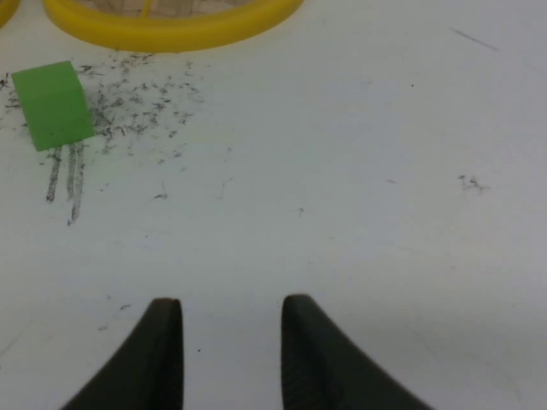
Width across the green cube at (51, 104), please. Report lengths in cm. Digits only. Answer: 3.5
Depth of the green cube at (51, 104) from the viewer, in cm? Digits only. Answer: 32.4
